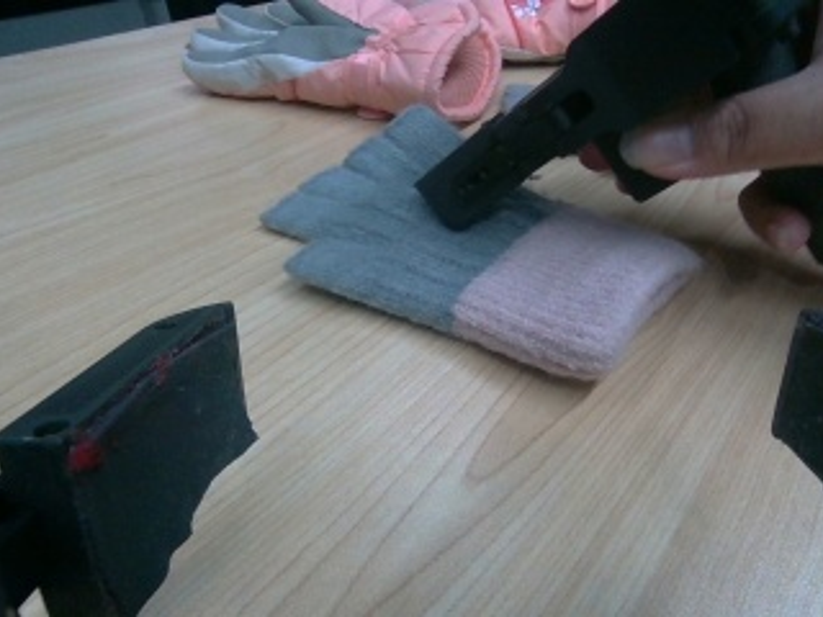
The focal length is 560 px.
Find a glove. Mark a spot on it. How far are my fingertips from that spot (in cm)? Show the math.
Where the fingertips would meet: at (505, 346), depth ~ 11.4 cm
Glove: at (376, 57), depth ~ 29.8 cm
Forward = object depth - fingertip depth = 29.8 - 11.4 = 18.4 cm
Right of the fingertips ~ -5.3 cm
Down from the fingertips ~ -14.2 cm
Straight-line distance = sqrt(forward**2 + right**2 + down**2) = sqrt(18.4**2 + (-5.3)**2 + (-14.2)**2) = 23.8 cm
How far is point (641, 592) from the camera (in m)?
0.122
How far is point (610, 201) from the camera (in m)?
0.253
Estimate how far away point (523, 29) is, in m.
0.376
